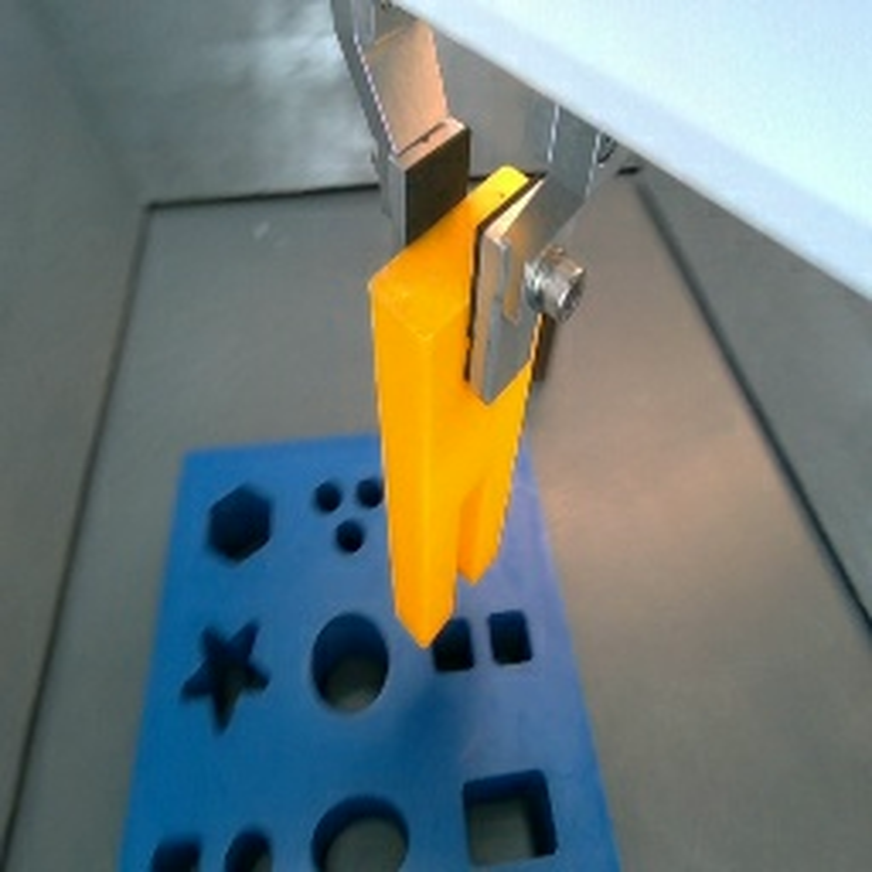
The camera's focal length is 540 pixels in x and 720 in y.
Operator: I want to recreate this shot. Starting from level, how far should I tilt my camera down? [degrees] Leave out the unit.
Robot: 51
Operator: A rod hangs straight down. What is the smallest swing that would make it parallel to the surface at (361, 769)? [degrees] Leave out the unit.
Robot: 90
